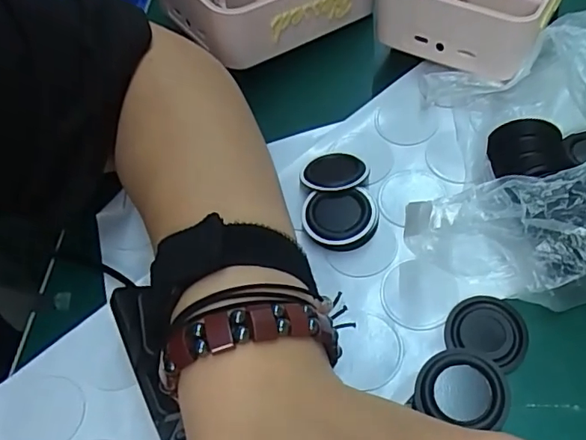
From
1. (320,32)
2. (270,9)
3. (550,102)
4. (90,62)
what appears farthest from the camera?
(320,32)

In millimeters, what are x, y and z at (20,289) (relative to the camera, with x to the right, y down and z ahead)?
(-137, 37, 287)

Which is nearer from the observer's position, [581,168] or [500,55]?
[581,168]

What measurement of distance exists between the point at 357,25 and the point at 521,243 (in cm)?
21.6

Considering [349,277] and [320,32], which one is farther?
[320,32]

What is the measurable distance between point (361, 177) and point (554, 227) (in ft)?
0.35

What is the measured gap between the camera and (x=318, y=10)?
33.3 centimetres

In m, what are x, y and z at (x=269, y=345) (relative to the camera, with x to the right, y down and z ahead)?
(-0.007, 0.042, 0.171)

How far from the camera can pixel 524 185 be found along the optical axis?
221 millimetres

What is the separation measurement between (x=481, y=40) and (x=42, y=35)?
21.5 centimetres

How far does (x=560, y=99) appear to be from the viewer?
0.28 m

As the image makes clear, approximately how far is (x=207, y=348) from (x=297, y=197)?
5.31 inches

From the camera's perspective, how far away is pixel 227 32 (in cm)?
32.2

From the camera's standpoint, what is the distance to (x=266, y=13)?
0.31m

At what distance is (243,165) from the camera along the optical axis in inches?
9.77

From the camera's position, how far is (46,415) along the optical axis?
9.99 inches

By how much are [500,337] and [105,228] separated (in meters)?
0.22

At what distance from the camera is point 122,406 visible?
249 mm

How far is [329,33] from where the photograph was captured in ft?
1.16

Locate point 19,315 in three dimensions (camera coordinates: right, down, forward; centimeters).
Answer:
(-13.8, 5.0, 28.5)

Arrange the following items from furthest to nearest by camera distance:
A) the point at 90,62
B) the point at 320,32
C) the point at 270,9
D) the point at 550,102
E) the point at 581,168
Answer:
1. the point at 320,32
2. the point at 270,9
3. the point at 550,102
4. the point at 90,62
5. the point at 581,168

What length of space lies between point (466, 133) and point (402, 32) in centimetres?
7.2

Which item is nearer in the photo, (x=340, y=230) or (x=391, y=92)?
(x=340, y=230)
